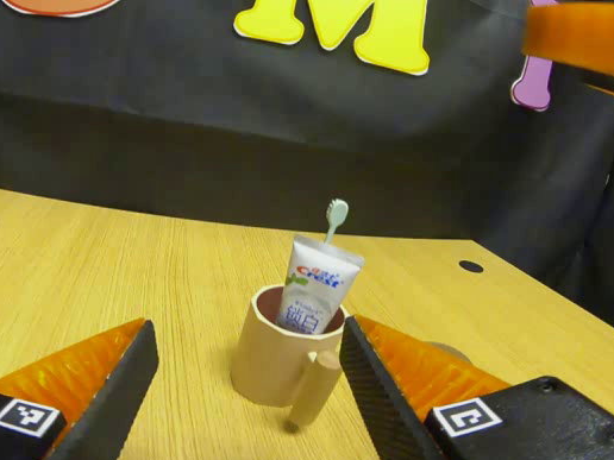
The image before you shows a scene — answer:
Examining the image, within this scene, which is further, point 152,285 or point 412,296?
point 412,296

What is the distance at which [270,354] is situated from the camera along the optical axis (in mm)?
251

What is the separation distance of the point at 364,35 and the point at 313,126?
191mm

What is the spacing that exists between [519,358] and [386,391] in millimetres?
402

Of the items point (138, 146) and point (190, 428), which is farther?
point (138, 146)

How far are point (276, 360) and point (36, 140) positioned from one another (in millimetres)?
494

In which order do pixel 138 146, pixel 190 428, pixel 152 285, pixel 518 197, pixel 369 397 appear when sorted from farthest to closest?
1. pixel 518 197
2. pixel 138 146
3. pixel 152 285
4. pixel 190 428
5. pixel 369 397

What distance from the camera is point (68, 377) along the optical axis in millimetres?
92

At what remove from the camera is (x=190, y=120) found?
20.15 inches

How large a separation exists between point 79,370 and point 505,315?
1.798ft

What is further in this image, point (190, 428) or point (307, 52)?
point (307, 52)

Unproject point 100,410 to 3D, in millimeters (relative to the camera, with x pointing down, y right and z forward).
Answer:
(60, -53, 83)

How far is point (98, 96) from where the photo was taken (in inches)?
17.76

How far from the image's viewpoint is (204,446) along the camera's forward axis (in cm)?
22.2

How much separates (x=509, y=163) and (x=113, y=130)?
754 mm

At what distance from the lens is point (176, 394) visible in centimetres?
26.1

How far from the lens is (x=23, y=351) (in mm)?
232

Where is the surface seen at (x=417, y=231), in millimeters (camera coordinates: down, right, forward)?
(8, 220, 742)

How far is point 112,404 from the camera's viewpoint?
9.2 centimetres

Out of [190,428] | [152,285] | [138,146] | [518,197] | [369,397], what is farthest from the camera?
[518,197]

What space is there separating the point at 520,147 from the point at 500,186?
0.10 m

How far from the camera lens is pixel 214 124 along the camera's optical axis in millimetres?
525

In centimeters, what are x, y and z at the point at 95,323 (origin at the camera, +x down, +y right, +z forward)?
(10.6, -18.6, 30.1)
